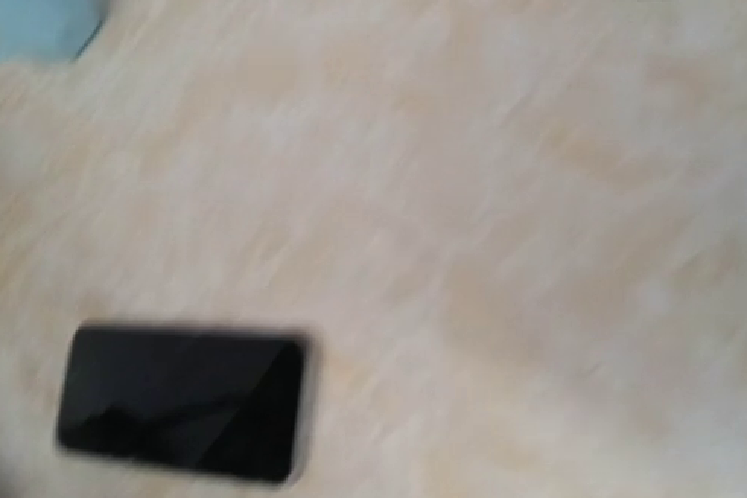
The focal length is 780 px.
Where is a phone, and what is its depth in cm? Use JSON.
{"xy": [203, 401], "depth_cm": 36.1}
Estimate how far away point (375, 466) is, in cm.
32.5
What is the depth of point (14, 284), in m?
0.455
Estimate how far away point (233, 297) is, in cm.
38.7
